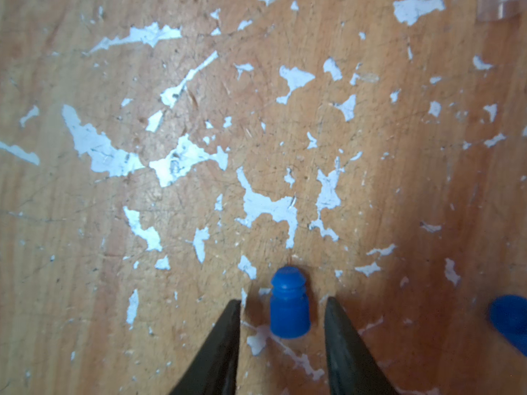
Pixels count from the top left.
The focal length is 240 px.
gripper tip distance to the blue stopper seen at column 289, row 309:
0.2 in.
